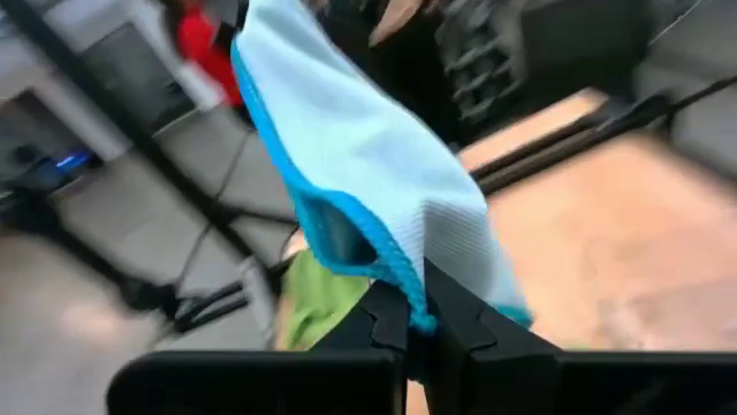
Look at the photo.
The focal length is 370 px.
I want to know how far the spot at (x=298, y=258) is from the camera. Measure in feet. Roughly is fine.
2 feet

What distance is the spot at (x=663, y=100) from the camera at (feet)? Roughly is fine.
2 feet

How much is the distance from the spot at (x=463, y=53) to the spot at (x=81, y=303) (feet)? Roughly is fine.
12 feet

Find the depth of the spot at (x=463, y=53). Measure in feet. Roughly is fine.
7 feet

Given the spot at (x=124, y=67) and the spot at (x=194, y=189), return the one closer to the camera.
the spot at (x=194, y=189)

